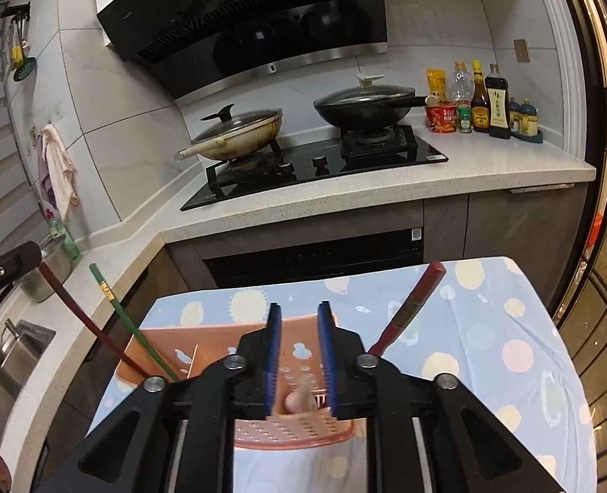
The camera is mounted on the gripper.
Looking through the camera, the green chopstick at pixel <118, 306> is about 0.19 meters away.
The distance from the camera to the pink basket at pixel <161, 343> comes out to 0.21 meters.
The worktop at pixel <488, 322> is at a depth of 0.27 meters.
